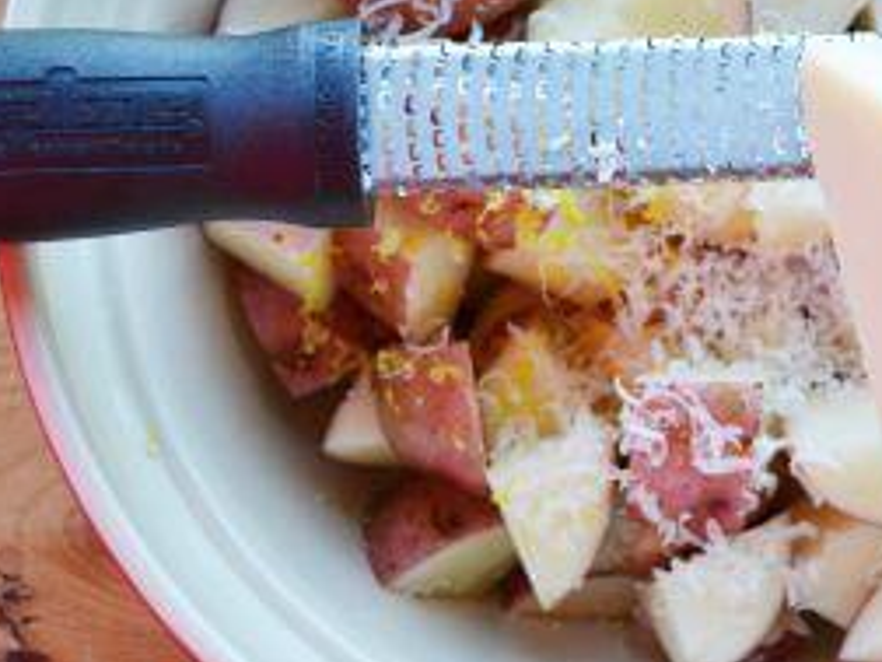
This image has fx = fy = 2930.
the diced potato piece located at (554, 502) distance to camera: 62.6 centimeters
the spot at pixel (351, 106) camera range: 57.5 centimeters
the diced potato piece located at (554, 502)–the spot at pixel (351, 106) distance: 10.4 centimeters
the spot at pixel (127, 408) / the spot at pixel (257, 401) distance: 4.2 centimeters
